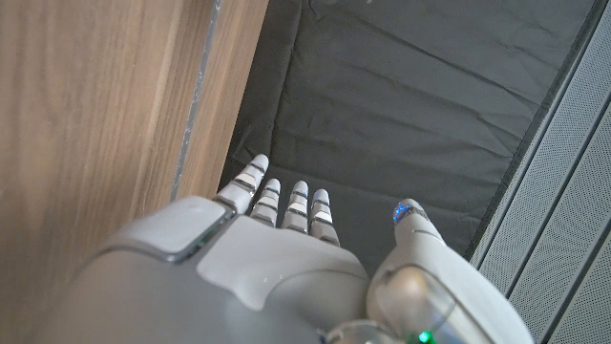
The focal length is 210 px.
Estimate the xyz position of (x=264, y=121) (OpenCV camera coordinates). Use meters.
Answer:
(-0.093, -0.130, 0.536)

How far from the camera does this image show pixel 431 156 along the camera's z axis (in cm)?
65.2

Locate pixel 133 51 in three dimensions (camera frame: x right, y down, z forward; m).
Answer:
(-0.123, -0.085, 0.154)

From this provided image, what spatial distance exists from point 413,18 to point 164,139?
0.610 metres

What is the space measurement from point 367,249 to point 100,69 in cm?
72.1

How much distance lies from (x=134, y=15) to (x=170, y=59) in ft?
0.152

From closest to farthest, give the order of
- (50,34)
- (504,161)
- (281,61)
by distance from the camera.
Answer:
(50,34) < (281,61) < (504,161)

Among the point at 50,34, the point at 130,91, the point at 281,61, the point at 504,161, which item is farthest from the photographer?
the point at 504,161

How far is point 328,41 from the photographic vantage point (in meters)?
0.506

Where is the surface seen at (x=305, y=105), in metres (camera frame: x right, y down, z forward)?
(0.012, -0.169, 0.541)

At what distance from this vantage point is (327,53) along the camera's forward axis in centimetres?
51.4

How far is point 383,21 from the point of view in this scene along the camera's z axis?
51.3 centimetres

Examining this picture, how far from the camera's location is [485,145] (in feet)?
2.207

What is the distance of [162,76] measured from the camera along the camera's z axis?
19.2cm

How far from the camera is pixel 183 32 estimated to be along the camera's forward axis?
201 millimetres

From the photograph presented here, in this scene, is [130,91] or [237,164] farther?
[237,164]

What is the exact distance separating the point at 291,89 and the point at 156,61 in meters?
0.376

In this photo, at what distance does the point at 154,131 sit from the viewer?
201 millimetres

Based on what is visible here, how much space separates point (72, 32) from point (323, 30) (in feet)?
1.599

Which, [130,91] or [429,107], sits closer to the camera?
[130,91]

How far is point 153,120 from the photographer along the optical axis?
0.642ft

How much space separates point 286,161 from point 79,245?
44.0 cm

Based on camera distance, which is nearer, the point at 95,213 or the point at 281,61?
the point at 95,213
